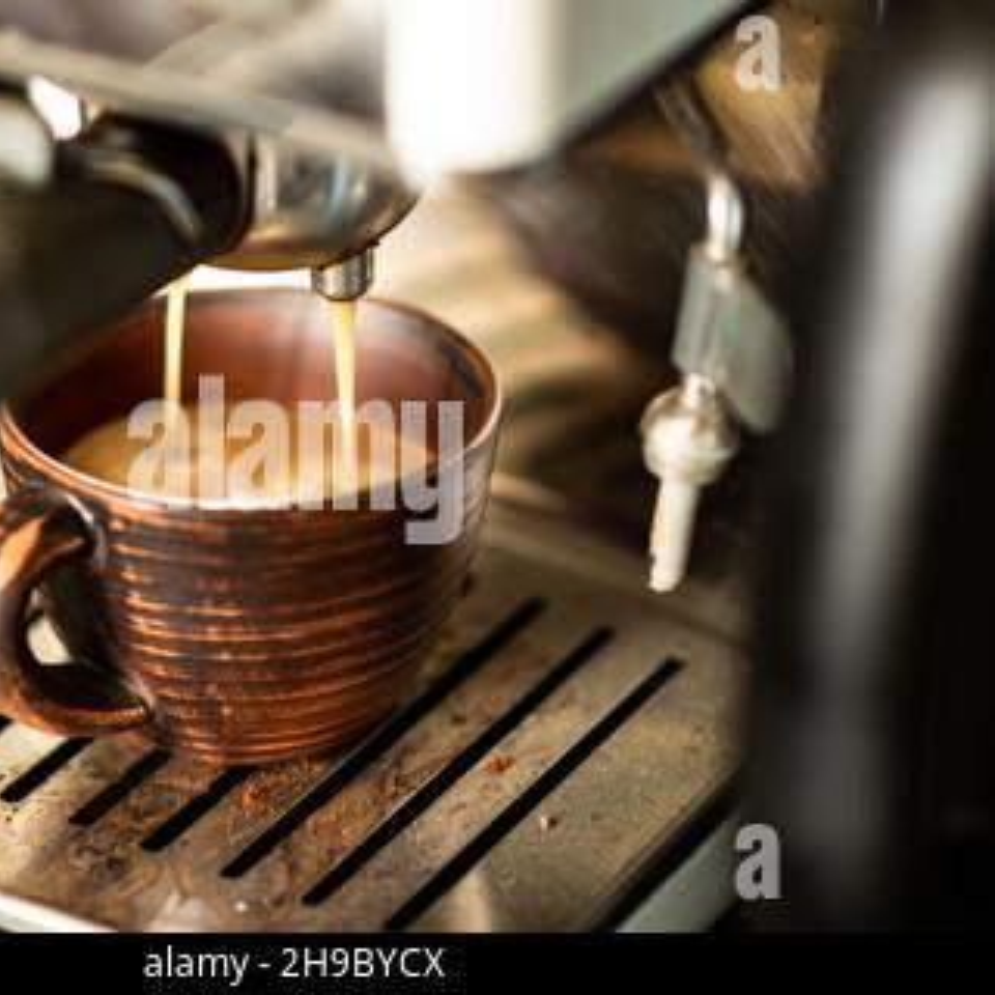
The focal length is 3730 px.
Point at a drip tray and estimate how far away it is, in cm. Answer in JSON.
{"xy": [160, 834], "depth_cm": 65.2}
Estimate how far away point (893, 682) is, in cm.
52.4
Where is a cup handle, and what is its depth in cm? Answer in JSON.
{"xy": [4, 623], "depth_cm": 62.3}
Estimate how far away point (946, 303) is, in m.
0.51
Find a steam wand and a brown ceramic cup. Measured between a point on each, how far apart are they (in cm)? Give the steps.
Steam wand: at (710, 356), depth ≈ 62.4 cm
Brown ceramic cup: at (216, 570), depth ≈ 62.7 cm
Gap across the image ≈ 9.0 cm
Depth gap = 62.7 - 62.4 = 0.3 cm
Distance = sqrt(gap across the image^2 + depth gap^2) = sqrt(9.0^2 + 0.3^2) = 9.0 cm
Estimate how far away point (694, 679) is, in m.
0.70
